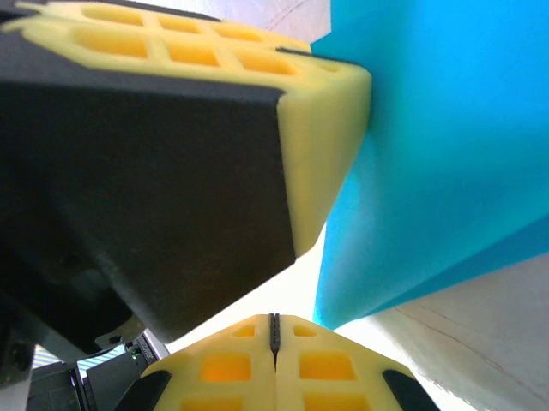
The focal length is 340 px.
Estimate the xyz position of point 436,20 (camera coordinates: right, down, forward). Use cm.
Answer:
(3.0, -3.3, 5.9)

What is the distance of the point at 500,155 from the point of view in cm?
5.9

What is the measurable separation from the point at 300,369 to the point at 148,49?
0.07 metres

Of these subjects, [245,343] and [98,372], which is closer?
[245,343]

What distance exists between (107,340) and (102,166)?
4.7 cm

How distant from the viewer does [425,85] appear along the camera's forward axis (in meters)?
0.07

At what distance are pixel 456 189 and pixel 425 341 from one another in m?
0.04

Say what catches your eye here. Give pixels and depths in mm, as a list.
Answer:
- paper (446,154): 66 mm

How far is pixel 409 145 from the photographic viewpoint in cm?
7.1

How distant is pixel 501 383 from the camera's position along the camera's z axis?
0.229ft

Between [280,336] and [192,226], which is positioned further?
[280,336]

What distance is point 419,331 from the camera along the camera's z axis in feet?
0.27

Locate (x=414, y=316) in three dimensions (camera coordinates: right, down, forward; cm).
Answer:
(3.6, 2.7, 8.4)

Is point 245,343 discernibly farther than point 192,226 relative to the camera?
Yes

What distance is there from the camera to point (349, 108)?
64 mm

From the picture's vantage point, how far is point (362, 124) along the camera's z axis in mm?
73

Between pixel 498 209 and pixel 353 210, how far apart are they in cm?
3.3

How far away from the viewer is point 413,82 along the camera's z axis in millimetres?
67
